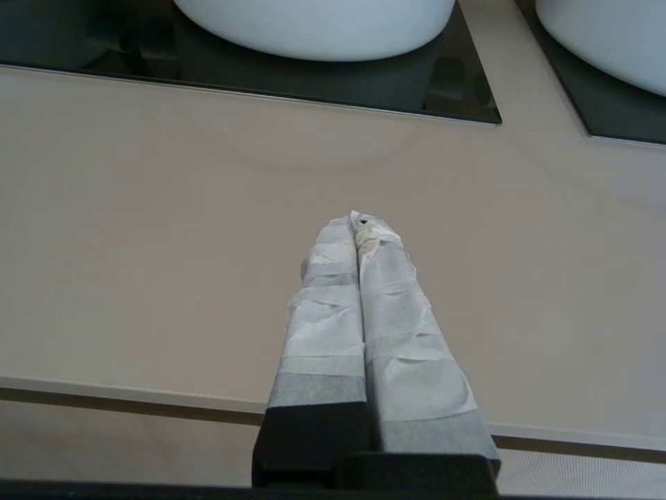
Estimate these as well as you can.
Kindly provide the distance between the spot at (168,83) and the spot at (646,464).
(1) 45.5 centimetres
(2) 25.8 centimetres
(1)
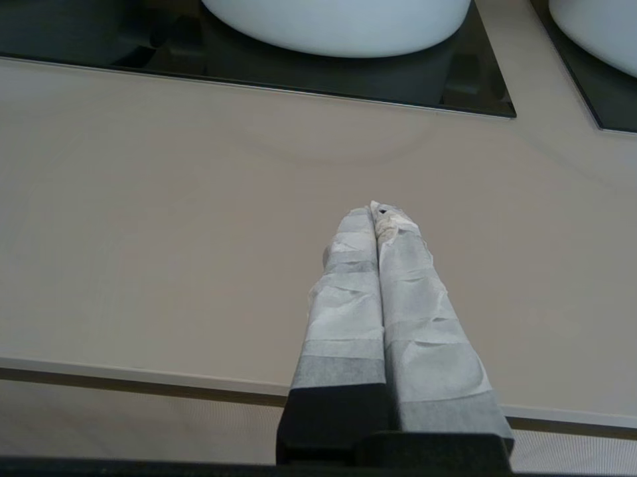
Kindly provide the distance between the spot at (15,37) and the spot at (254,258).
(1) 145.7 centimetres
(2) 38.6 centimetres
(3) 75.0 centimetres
(2)
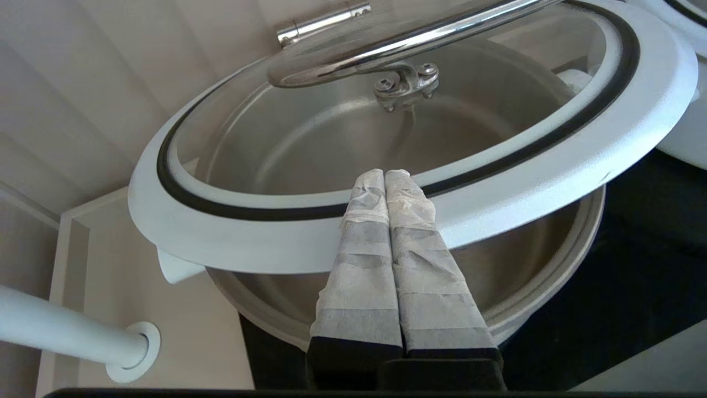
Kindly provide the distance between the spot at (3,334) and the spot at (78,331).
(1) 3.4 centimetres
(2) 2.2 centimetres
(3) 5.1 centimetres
(3)
